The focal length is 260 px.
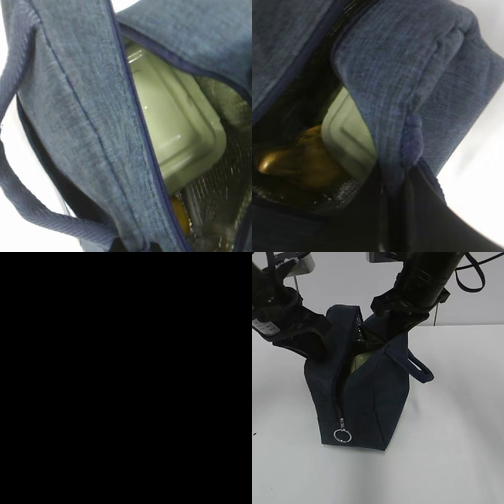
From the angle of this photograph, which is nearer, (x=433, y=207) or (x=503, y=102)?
(x=433, y=207)

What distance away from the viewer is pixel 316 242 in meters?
0.07

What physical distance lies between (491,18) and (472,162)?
158 mm

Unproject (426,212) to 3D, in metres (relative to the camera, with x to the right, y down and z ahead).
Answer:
(0.014, 0.025, 0.076)

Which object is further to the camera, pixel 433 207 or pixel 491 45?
pixel 491 45

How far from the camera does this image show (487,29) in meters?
0.28

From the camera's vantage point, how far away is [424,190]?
0.09 metres

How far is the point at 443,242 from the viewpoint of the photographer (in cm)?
6.2

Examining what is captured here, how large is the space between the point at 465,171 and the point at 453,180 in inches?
0.69

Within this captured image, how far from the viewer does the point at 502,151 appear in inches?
11.01

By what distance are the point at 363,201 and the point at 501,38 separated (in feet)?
0.85

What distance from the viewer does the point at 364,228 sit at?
70mm

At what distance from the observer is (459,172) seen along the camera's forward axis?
294mm

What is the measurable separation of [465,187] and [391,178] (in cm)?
22.0

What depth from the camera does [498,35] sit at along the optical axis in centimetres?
27.3

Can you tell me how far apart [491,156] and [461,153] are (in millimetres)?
33

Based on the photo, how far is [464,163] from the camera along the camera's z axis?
29.2cm

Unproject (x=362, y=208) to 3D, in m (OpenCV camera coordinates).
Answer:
(-0.004, 0.025, 0.080)

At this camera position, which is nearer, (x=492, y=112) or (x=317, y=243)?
(x=317, y=243)

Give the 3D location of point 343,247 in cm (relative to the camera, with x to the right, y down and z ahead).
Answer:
(-0.8, 2.7, 6.2)

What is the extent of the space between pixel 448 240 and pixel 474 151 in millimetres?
243
